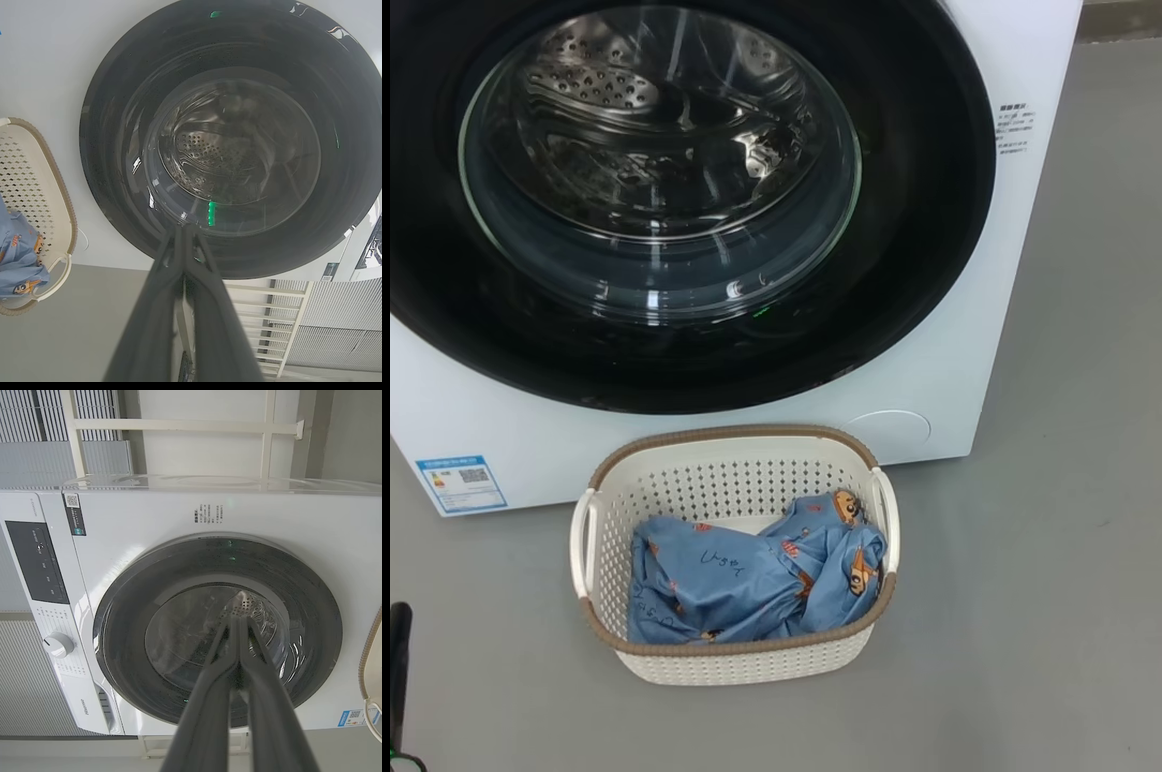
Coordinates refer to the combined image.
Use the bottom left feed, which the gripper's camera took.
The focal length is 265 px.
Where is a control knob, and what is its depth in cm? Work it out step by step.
Position in the image: (59, 645)
Edges: (50, 633), (67, 654)
Span in pixels = √((67 - 50)² + (654 - 633)²) = 27 px
Physical span ≈ 5.4 cm
Distance = focal length × physical span / span in pixels = 265 × 5.4 / 27 = 53.0 cm
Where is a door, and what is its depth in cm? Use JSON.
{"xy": [316, 619], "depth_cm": 45.8}
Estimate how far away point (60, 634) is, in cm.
51.6
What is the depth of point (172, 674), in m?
0.560
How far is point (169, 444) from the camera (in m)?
1.084
